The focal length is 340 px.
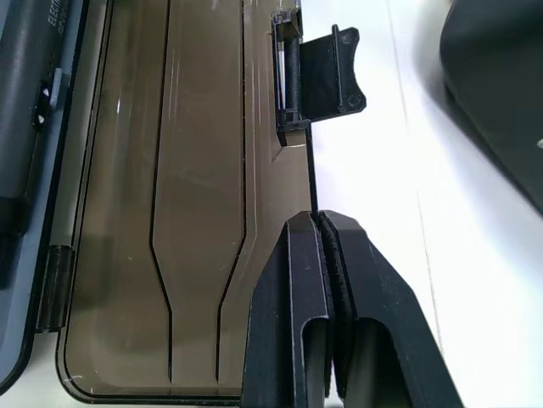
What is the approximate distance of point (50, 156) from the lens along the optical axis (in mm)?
134

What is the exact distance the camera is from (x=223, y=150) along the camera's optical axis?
0.452 ft

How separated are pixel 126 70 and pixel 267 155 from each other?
83mm

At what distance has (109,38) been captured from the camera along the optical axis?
6.36 inches

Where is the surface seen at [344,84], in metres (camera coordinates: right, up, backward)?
(0.027, 0.041, -0.115)

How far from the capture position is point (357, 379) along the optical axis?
0.063m

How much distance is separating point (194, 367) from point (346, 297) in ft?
0.272

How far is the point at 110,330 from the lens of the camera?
0.419ft

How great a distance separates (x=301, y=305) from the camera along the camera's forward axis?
0.060 m

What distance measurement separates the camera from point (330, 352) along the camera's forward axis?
6.1 centimetres

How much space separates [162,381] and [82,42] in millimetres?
154

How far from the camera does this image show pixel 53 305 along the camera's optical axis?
0.407ft

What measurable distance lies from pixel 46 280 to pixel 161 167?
61 mm

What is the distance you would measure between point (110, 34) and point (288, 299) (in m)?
0.164

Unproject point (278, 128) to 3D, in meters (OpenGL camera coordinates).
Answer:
(0.004, 0.026, -0.117)

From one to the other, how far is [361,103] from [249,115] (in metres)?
0.046

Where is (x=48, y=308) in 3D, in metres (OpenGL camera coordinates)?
(-0.082, -0.039, -0.124)

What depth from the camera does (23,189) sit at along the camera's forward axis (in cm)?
12.7
